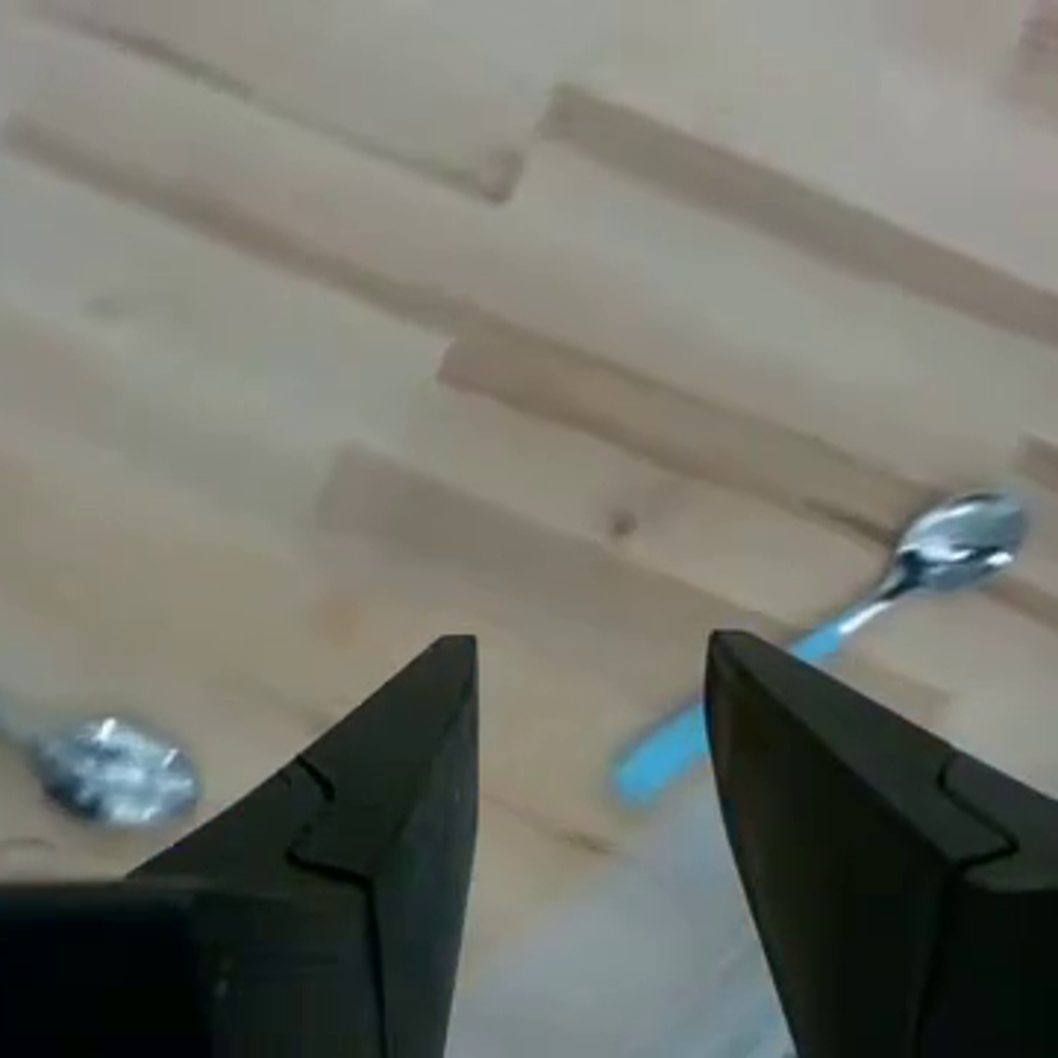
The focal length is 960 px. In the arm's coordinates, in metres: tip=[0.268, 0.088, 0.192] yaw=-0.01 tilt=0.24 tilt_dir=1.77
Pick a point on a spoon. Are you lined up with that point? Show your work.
Spoon: pixel (119, 777)
Spot straight below the gripper: (587, 506)
Error right in the image ≈ -0.157 m
Error up in the image ≈ -0.091 m
Image right, in the arm's axes = (cos(yaw), sin(yaw)) = (cos(-0.01), sin(-0.01)) = (1.000, -0.010)
Image up, in the arm's axes = (-sin(yaw), cos(yaw)) = (0.010, 1.000)
Move = error right × image right + error up × image up = -0.157 × (1.000, -0.010) + (-0.091) × (0.010, 1.000) = (-0.158, -0.089) m
Goal = tip + move = (0.268, 0.088) + (-0.158, -0.089) = (0.110, -0.001) m
Distance to move = √((-0.158)² + (-0.089)²) = 0.181 m
Lined up (within 0.02 m)? 0.181 ≥ 0.02, so no
